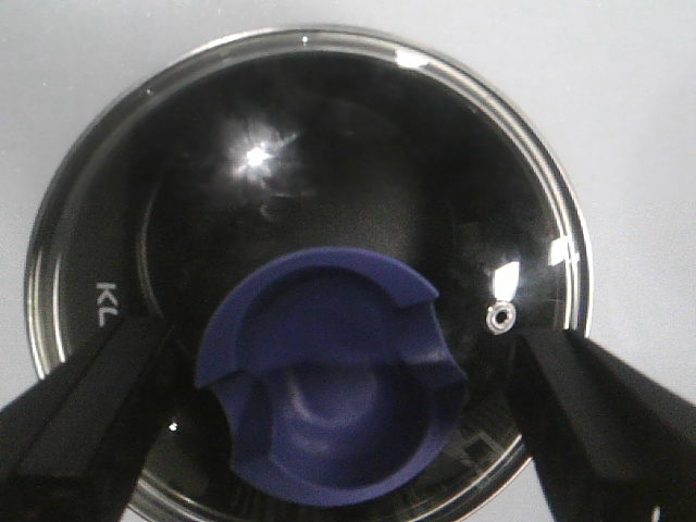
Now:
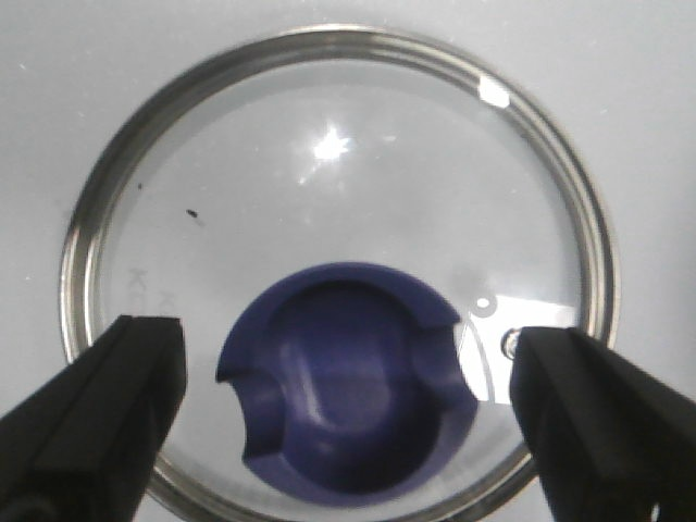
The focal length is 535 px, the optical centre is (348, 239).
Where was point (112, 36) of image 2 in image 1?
out of view
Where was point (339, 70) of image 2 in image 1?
out of view
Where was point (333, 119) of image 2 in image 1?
out of view
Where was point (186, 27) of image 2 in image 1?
out of view
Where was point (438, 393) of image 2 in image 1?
moved
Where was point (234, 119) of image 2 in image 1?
out of view
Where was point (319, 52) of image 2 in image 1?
out of view
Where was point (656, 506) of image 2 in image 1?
on the gripper
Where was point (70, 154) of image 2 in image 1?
out of view
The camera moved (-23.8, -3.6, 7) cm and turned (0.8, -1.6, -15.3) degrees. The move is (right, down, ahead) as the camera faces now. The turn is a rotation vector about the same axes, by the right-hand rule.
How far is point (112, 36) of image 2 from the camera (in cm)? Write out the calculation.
Match in image 1: out of view, so can't triangulate
Depth by eye ≈ 15.1 cm
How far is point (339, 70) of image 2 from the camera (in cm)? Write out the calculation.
Match in image 1: out of view, so can't triangulate
Depth by eye ≈ 15.5 cm
